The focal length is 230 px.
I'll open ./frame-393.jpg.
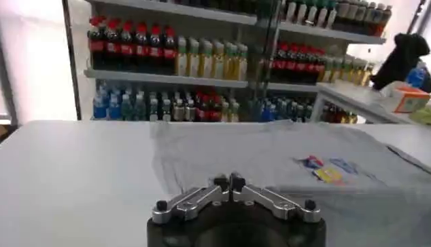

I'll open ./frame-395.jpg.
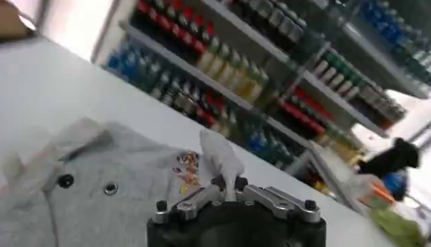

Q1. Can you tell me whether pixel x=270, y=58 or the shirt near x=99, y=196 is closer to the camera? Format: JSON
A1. {"value": "shirt near x=99, y=196"}

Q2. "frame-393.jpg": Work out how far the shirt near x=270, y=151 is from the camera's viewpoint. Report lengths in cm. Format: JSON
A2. {"value_cm": 48}

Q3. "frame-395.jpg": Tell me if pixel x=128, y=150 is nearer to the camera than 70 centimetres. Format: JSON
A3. {"value": true}

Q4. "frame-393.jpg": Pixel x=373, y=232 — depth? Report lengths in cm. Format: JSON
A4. {"value_cm": 31}

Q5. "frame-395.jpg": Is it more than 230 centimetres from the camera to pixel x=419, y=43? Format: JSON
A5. {"value": false}

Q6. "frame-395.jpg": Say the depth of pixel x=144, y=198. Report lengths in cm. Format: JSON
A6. {"value_cm": 32}

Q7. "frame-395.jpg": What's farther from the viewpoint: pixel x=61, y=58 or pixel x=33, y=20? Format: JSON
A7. {"value": "pixel x=33, y=20"}

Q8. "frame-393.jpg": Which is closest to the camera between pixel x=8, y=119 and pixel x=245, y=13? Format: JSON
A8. {"value": "pixel x=245, y=13"}

